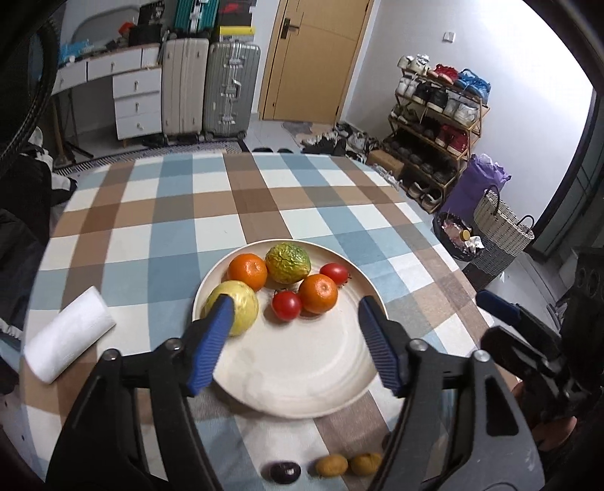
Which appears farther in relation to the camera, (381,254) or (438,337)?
(381,254)

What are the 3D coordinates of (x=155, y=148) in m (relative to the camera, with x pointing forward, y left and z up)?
(1.581, 1.171, 0.748)

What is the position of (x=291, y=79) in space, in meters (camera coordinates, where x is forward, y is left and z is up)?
(2.111, 0.048, 1.730)

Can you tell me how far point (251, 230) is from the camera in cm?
38.1

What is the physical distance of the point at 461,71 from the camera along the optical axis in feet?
3.551

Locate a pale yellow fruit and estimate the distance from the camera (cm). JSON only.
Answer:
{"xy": [241, 306], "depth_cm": 22.1}

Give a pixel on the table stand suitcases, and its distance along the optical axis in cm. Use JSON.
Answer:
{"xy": [211, 90], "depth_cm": 143.1}

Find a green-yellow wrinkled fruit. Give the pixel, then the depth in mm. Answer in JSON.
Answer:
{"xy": [287, 262], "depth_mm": 281}

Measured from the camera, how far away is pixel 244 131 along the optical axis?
179.3 cm

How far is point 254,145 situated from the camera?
1.867m

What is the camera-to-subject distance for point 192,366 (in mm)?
63

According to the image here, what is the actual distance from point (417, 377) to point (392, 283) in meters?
0.329

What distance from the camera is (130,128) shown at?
4.549ft

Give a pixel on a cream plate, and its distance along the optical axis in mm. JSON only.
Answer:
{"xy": [302, 377], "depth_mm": 226}

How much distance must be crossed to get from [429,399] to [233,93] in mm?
1943

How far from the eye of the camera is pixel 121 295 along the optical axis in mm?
240

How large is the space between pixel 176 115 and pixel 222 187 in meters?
1.558

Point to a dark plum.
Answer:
(282, 471)

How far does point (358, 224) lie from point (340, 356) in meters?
0.276

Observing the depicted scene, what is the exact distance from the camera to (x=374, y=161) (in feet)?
6.019

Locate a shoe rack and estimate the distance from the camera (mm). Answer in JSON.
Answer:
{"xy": [434, 124], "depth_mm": 1494}

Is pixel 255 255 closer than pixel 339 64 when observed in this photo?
Yes

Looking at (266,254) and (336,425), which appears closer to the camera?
(336,425)
